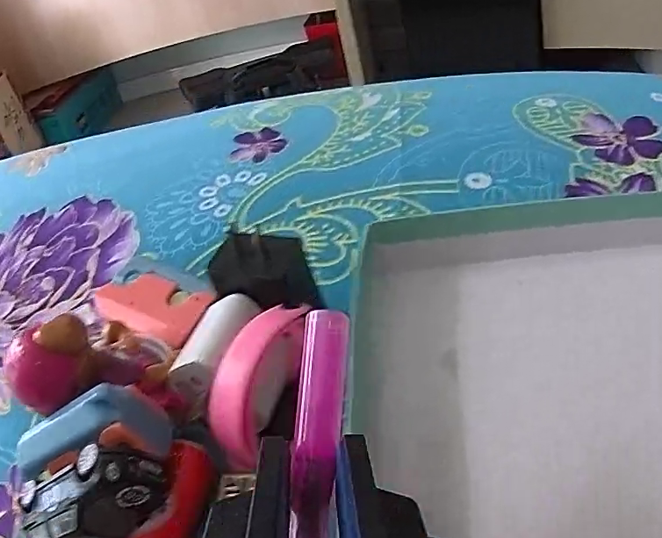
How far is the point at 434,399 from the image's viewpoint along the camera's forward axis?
0.206 m

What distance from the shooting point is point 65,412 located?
176 mm

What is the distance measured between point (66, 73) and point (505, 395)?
1706mm

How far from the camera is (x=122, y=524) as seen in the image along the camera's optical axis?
16.1 centimetres

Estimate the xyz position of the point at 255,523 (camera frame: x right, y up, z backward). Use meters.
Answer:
(-0.012, -0.042, -0.082)

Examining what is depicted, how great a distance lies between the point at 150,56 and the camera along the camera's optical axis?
1627 mm

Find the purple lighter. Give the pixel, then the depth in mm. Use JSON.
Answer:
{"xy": [319, 413], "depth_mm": 118}

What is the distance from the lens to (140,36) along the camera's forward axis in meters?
1.397

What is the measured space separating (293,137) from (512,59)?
1.018 meters

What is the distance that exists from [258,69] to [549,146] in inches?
33.33

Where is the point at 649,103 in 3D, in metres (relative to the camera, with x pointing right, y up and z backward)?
(0.229, 0.123, -0.326)

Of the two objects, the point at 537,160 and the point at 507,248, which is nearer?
the point at 507,248

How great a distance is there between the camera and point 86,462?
6.24 inches

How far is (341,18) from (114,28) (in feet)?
2.706

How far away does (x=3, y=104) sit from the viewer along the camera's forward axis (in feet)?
4.073

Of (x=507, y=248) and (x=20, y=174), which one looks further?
(x=20, y=174)

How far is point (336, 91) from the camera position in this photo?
41.7cm

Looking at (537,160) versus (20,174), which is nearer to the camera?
(537,160)
